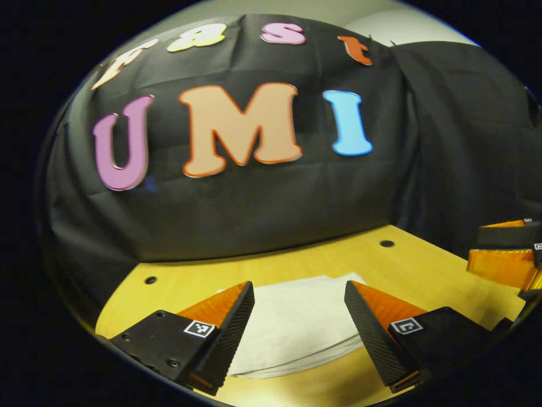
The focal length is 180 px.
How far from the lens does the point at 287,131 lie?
0.48 metres

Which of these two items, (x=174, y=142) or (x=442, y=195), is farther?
(x=442, y=195)

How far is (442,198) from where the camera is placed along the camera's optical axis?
1.785 feet

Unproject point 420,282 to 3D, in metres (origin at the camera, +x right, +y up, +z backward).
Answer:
(0.361, -0.227, -0.291)

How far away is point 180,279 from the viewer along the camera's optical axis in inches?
19.45

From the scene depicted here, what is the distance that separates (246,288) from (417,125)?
3.118ft

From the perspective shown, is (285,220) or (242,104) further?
(285,220)

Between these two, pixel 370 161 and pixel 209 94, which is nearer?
pixel 209 94

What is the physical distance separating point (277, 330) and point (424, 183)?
2.898 feet

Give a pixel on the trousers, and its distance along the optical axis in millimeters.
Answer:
[300,327], 257 millimeters

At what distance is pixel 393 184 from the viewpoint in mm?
588

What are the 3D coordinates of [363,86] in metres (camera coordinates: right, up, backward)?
(0.317, 0.503, -0.473)

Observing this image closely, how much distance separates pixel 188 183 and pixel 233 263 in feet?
1.07

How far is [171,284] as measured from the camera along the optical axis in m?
0.47

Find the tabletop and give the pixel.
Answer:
[419, 271]

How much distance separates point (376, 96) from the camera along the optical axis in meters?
0.49

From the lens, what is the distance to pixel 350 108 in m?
0.49

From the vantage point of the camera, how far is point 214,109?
42.1cm

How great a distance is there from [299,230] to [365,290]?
482 millimetres
